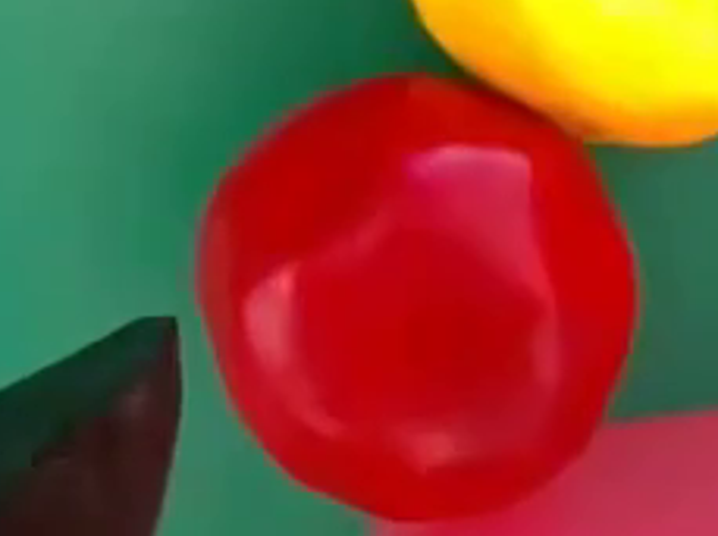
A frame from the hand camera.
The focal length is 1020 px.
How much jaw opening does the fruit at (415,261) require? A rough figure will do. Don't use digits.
Six centimetres
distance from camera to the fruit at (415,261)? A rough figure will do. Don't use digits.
Thirteen centimetres
